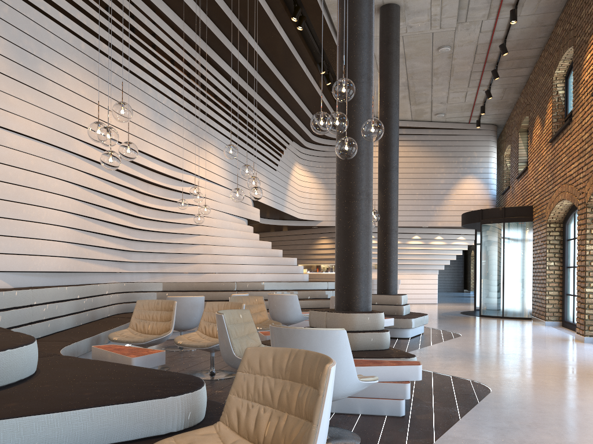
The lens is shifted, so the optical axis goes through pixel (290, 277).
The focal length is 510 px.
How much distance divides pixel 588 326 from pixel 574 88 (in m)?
4.20

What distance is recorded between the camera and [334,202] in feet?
56.6

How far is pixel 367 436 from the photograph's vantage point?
3418mm

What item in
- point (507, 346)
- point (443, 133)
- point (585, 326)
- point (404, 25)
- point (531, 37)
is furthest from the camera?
point (443, 133)

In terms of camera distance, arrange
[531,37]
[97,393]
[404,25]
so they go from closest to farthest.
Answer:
[97,393] < [404,25] < [531,37]

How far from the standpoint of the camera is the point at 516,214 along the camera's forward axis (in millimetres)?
12533

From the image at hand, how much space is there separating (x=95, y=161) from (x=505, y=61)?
10027mm

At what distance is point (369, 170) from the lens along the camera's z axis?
5081mm

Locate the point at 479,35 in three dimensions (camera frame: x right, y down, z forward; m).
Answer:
(3.99, -5.11, 10.77)

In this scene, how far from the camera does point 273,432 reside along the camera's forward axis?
2083 mm

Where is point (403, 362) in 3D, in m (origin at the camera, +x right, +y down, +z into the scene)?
(0.92, 0.70, 4.17)

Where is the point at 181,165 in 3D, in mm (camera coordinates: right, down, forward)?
(-1873, -1919, 8771)

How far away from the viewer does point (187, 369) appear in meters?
5.72

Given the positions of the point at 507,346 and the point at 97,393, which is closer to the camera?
the point at 97,393

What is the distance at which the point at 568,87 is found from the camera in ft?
34.1

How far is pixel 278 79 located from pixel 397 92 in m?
3.57

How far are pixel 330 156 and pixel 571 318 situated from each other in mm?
9495

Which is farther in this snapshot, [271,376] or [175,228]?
[175,228]

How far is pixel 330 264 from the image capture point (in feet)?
61.6

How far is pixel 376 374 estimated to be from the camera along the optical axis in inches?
156

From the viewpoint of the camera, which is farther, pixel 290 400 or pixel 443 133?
pixel 443 133

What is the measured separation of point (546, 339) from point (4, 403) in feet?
28.0

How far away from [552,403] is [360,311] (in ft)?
5.97
